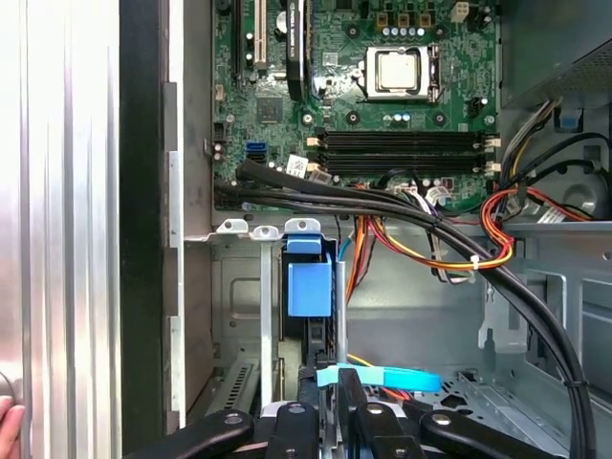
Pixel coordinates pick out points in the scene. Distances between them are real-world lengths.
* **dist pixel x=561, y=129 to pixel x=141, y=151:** 350 millimetres.
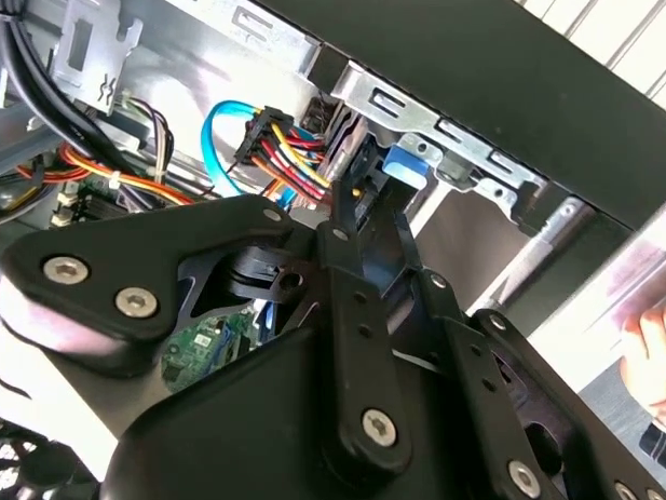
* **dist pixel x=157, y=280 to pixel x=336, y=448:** 41 millimetres.
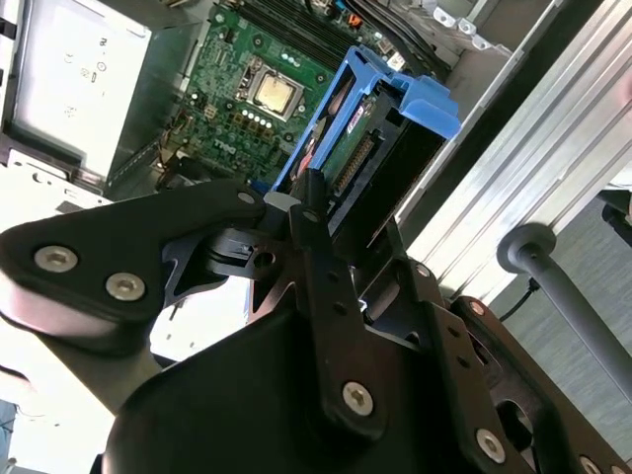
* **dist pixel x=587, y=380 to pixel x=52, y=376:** 2493 millimetres.
